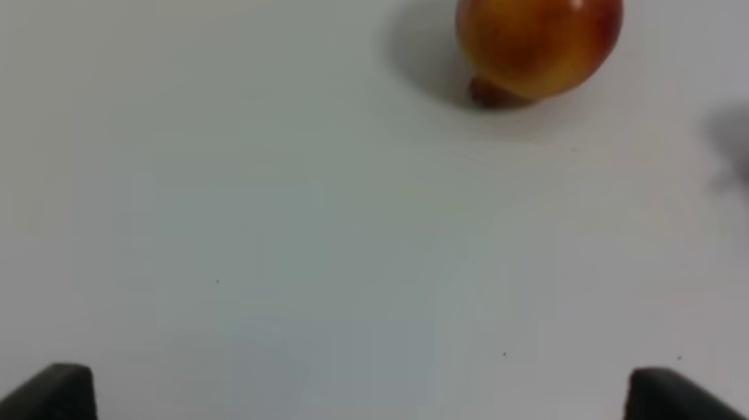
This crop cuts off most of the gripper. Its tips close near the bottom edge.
wrist image vertical delta from the tool axis to the red-and-yellow fruit - 1.8cm up
the red-and-yellow fruit depth - 35.9cm
the red-and-yellow fruit left-right relation to gripper - right
